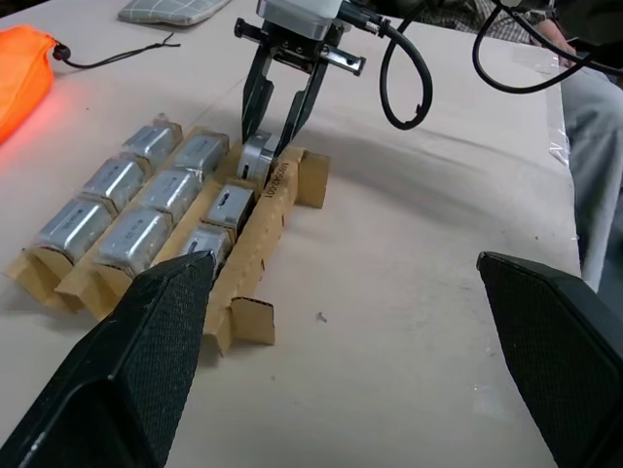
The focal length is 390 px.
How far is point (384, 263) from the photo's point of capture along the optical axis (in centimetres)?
29.4

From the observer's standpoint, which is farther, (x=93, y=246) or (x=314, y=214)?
(x=314, y=214)

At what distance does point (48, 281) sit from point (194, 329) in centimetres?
20.9

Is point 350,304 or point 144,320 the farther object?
point 350,304

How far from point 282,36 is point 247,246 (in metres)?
0.14

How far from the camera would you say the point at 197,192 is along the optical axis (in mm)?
274

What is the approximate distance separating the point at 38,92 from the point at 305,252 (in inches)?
13.08

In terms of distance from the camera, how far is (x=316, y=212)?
0.33 meters

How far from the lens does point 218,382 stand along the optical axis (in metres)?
0.22

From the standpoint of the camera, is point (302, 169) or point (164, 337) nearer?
point (164, 337)

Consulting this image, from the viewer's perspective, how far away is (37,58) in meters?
0.39

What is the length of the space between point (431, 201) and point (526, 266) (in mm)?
269

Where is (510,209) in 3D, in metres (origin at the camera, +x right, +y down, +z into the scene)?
(0.179, -0.024, 0.347)

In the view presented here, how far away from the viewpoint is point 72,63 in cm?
45.5

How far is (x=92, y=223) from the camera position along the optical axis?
9.58 inches

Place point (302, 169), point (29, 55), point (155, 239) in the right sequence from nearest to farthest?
point (155, 239) < point (302, 169) < point (29, 55)

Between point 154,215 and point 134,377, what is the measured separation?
0.20m

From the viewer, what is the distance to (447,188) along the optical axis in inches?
14.12

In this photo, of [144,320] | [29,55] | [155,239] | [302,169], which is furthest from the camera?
[29,55]

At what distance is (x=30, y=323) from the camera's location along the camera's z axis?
239 mm

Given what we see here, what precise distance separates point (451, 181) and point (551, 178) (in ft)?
0.36

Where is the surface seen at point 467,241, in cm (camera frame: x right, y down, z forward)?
(12.7, 0.5, 31.6)

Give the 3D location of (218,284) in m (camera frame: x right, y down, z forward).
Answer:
(-0.055, 0.029, 0.225)
